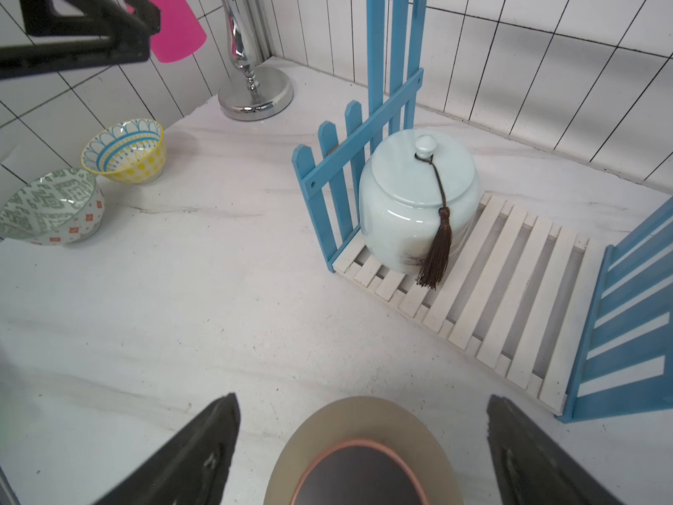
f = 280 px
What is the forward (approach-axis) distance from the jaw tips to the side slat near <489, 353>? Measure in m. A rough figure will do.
0.17 m.
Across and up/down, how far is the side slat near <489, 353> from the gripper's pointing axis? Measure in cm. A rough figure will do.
14 cm to the right; 14 cm down.
